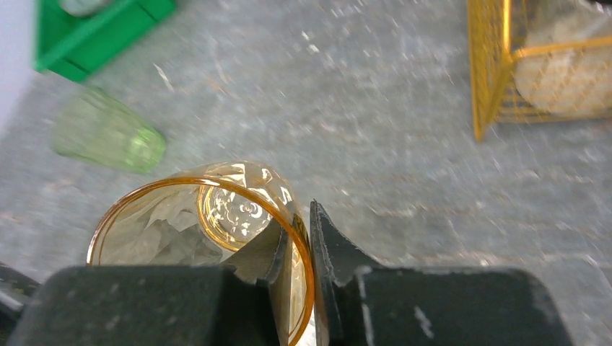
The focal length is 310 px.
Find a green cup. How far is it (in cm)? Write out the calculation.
Location: (102, 135)
Edges: (102, 164), (118, 101)
Span in pixels = √((118 − 102)² + (164 − 101)²) = 65 px
Actual span ≈ 7.2 cm
Depth = focal length × actual span / span in pixels = 310 × 7.2 / 65 = 34.3 cm
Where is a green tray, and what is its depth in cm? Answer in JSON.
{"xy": [79, 42], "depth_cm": 46.0}
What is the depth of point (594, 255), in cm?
20.9
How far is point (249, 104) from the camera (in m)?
0.369
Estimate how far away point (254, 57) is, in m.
0.393
